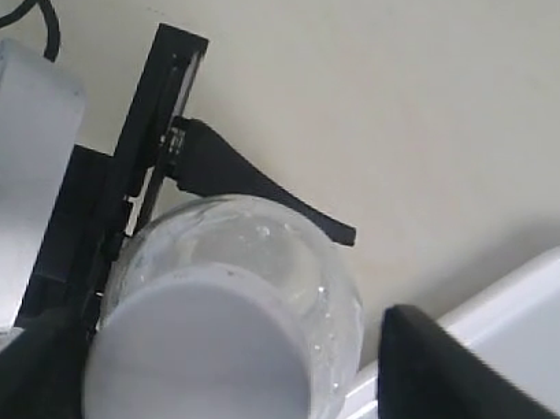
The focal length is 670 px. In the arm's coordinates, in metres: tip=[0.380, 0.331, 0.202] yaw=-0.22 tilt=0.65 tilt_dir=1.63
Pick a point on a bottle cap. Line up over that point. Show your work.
Bottle cap: pixel (203, 395)
Where the gripper would land: (237, 357)
Error right in the picture ~ -0.001 m
Error up in the picture ~ -0.004 m
Picture right, in the arm's axes = (cos(yaw), sin(yaw)) = (cos(-0.22), sin(-0.22)) = (0.976, -0.218)
Picture up, in the arm's axes = (-sin(yaw), cos(yaw)) = (0.218, 0.976)
Move = error right * picture right + error up * picture up = -0.001 * (0.976, -0.218) + (-0.004) * (0.218, 0.976) = (-0.002, -0.004) m
Goal = tip + move = (0.380, 0.331) + (-0.002, -0.004) = (0.378, 0.327) m
Distance to move = sqrt((-0.002)**2 + (-0.004)**2) = 0.004 m
Lined up before the move (within 0.02 m)? 0.004 < 0.02, so yes
